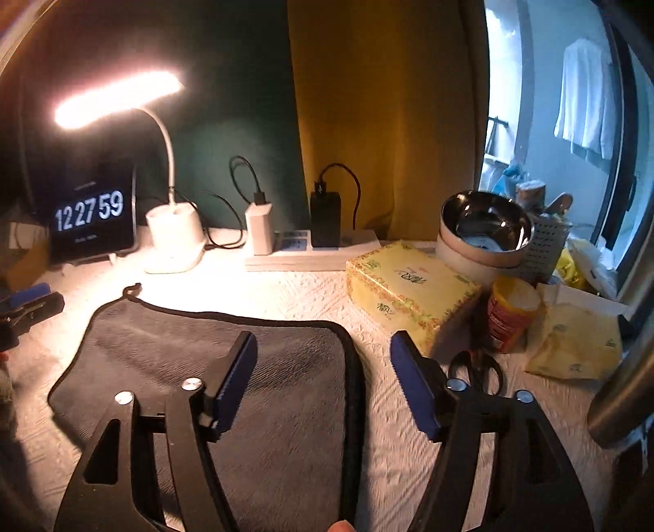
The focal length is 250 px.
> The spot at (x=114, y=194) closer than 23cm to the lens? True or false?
false
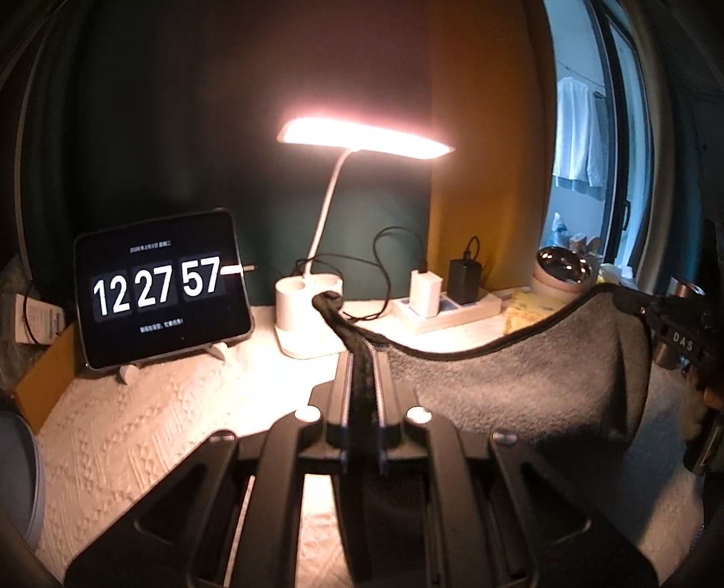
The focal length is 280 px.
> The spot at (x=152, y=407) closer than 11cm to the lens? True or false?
false
